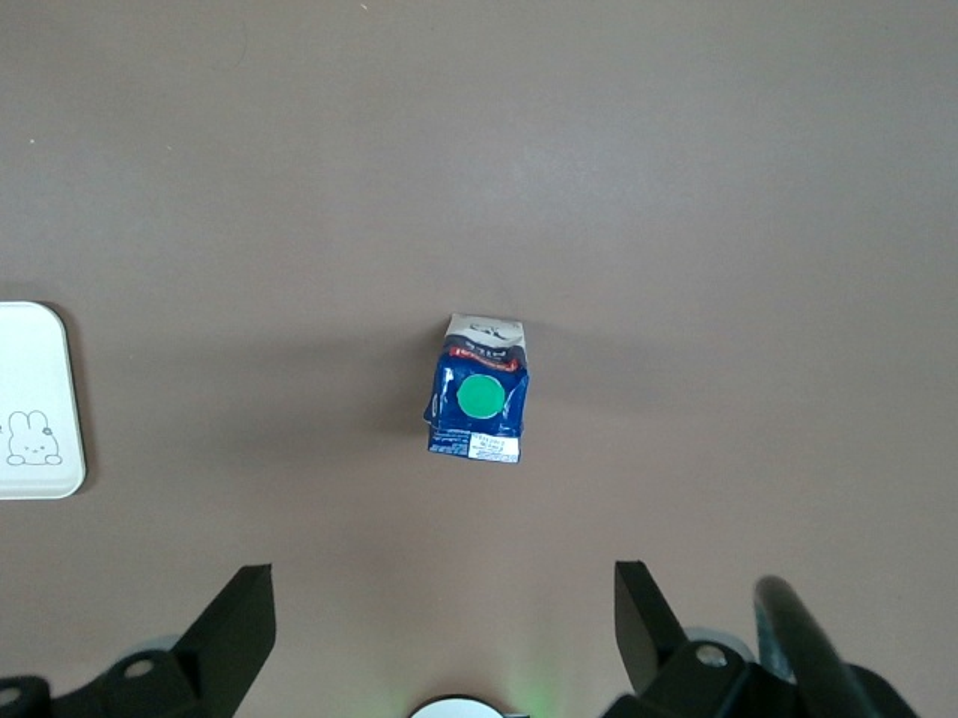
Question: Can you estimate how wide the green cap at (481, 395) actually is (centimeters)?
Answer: 3.5

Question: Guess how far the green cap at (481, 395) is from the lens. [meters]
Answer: 0.423

